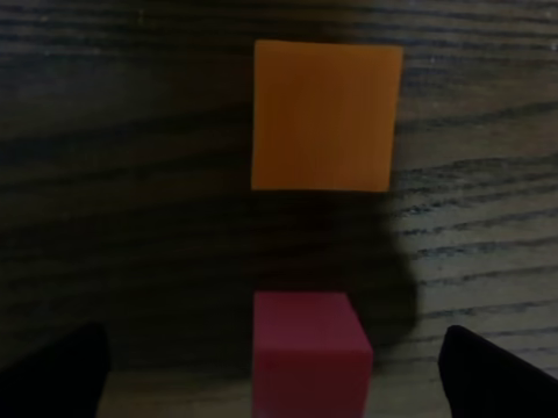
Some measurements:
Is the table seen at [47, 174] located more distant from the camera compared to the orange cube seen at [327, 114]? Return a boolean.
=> true
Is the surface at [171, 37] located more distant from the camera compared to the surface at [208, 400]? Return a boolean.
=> false
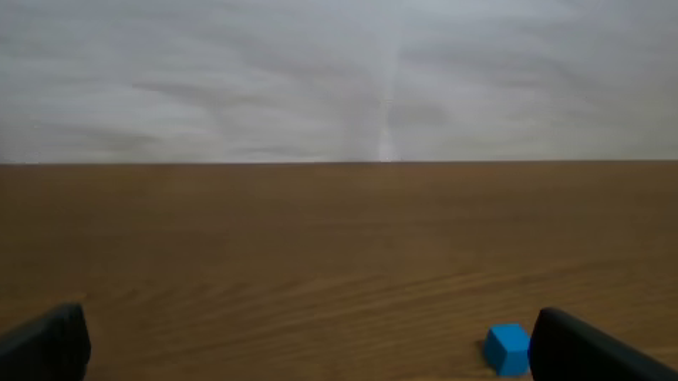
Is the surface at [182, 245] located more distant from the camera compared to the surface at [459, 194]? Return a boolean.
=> false
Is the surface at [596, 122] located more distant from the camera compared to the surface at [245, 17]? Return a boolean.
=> true
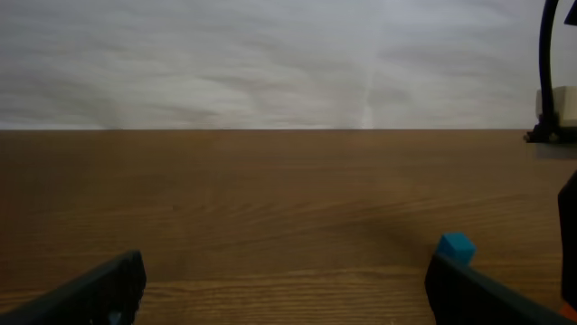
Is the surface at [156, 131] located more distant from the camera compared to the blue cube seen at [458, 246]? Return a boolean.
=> true
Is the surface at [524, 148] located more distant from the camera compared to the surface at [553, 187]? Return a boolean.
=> true
